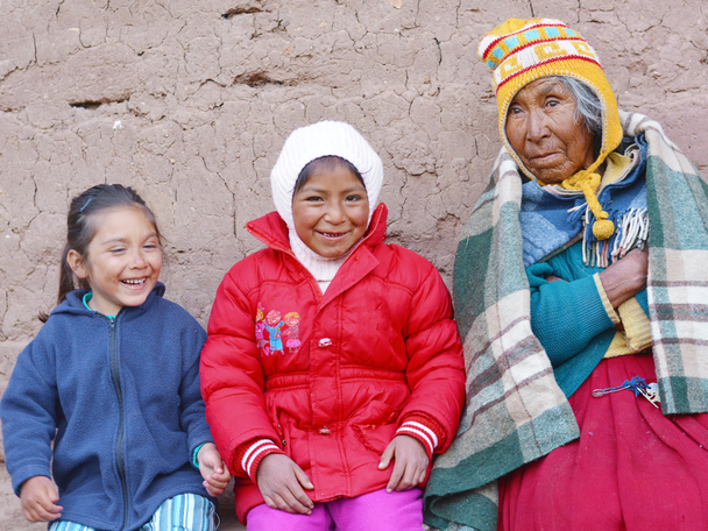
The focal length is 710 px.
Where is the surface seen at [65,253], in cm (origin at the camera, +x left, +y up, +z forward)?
(101, 4, 247)

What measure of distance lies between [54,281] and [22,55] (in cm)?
97

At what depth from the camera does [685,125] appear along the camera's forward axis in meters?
2.81

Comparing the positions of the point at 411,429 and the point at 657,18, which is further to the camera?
the point at 657,18

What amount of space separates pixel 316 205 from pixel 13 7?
68.9 inches

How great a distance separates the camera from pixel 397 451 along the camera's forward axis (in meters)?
2.14

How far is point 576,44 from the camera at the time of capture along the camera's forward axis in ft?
8.17

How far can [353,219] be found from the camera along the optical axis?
2289 millimetres

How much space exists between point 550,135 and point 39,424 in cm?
194

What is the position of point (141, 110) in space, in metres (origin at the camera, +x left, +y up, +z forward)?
(0.89, 0.65, 2.94)

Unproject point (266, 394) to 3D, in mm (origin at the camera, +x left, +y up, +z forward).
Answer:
(291, -425, 2333)

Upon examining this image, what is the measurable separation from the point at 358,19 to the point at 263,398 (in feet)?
5.27

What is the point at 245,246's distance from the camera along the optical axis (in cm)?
291

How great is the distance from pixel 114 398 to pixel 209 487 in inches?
16.8

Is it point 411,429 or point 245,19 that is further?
point 245,19

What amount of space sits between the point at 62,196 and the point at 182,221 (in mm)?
520

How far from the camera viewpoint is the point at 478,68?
9.53ft

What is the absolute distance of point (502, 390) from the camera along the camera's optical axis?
2.19 meters

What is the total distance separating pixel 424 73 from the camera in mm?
2914

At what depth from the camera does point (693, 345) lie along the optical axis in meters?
2.08

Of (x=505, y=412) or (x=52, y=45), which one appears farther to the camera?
(x=52, y=45)
